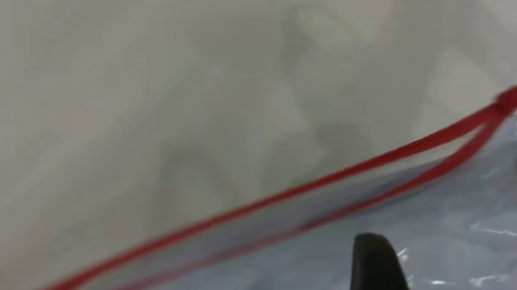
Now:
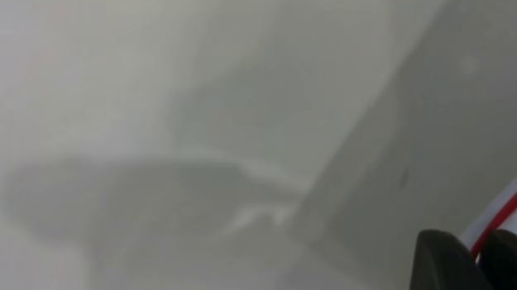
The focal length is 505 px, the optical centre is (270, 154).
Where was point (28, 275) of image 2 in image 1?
out of view
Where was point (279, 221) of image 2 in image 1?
out of view
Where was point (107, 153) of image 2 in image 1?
out of view
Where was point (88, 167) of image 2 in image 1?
out of view
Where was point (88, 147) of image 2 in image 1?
out of view
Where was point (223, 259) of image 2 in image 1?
out of view
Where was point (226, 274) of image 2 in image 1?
out of view
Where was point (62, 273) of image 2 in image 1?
out of view
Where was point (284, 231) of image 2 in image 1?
out of view
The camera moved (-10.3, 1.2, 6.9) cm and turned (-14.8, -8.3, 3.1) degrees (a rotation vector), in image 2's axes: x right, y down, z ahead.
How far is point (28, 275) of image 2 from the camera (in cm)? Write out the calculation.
In image 1: out of view, so can't triangulate
Depth ≈ 17.1 cm
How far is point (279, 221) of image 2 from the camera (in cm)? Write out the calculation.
In image 1: out of view, so can't triangulate
Depth ≈ 19.4 cm
